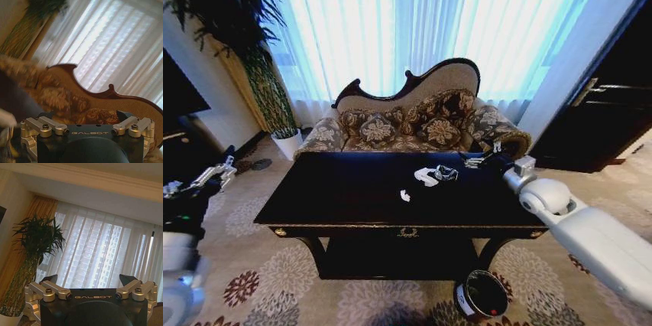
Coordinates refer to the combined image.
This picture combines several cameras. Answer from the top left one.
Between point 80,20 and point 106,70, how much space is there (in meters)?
1.038

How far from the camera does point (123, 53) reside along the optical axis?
2.178m

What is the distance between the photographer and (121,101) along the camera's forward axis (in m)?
1.553

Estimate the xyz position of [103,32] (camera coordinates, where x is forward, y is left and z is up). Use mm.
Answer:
(2289, -383, 844)

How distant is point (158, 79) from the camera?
203.5 centimetres

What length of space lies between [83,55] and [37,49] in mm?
999

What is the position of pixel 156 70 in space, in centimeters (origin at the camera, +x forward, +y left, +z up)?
(203.9, -114.1, 17.4)

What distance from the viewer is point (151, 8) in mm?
2072

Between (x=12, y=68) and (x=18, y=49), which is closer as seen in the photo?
(x=12, y=68)

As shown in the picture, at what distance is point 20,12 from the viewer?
253.7 centimetres

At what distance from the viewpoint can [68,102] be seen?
140.7 centimetres

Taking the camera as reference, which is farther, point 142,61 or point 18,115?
point 142,61

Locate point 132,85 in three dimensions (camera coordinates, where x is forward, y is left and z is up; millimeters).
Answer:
(2124, -815, -63)

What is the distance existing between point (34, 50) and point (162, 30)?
7.469ft

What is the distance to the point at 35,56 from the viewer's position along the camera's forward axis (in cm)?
272.0

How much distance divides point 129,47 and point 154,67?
1.648 ft

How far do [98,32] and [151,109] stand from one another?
1.522m

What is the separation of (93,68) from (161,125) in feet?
4.312

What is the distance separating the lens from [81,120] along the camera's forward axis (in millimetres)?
1374

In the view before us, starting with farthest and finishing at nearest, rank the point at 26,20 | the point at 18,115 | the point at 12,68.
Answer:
1. the point at 26,20
2. the point at 12,68
3. the point at 18,115

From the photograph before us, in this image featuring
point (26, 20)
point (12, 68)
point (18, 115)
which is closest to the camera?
point (18, 115)

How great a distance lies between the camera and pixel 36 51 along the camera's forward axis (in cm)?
269.2

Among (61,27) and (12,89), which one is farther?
(61,27)
